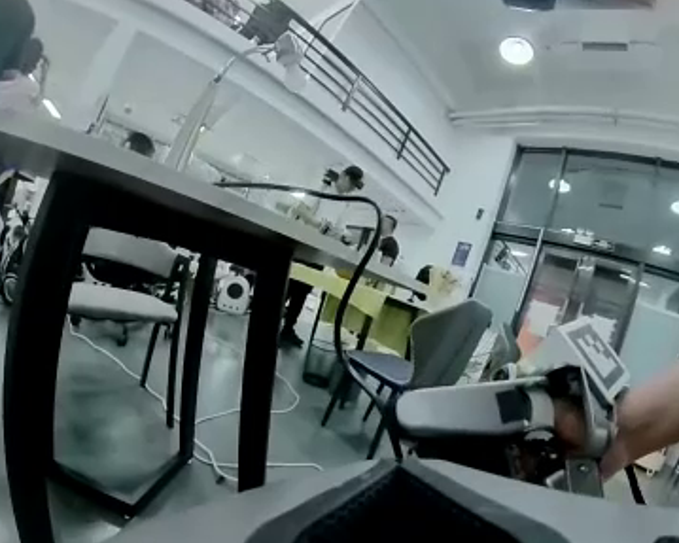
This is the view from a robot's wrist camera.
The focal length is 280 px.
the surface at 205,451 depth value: 0.88 metres.
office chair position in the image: 443,362
